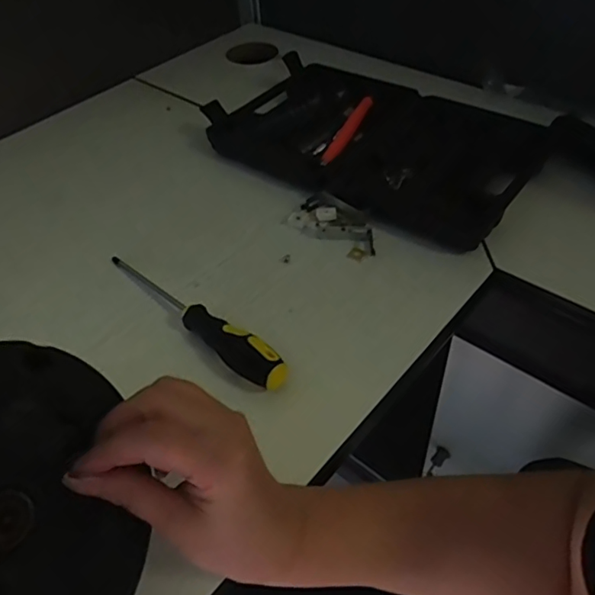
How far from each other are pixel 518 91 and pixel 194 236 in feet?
1.401

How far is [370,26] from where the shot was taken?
797 millimetres

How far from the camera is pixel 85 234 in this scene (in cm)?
54.8

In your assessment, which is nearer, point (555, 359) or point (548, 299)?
point (548, 299)

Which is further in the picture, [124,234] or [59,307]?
[124,234]

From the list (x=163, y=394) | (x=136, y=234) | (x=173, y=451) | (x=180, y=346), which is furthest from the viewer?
(x=136, y=234)

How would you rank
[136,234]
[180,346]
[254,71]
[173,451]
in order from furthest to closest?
[254,71], [136,234], [180,346], [173,451]

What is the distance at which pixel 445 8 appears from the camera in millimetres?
673

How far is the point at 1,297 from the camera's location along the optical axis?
1.640 feet

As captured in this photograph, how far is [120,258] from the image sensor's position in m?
0.514

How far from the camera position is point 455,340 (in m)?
0.622

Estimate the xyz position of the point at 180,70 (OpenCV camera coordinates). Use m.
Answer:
(-0.177, -0.343, 0.818)

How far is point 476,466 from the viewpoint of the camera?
2.491 feet

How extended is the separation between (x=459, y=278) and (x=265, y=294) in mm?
173

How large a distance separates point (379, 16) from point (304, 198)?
0.395m

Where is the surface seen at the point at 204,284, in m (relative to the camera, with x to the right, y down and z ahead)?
(-0.084, -0.012, 0.488)

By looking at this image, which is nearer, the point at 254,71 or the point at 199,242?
the point at 199,242

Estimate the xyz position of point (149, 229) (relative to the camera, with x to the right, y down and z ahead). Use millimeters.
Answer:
(-148, -68, 541)

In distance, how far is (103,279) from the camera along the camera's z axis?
498 mm

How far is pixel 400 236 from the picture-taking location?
51.1 cm

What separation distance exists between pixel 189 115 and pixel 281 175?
0.194 metres

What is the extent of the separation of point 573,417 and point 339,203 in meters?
0.339

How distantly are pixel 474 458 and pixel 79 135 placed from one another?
683 millimetres
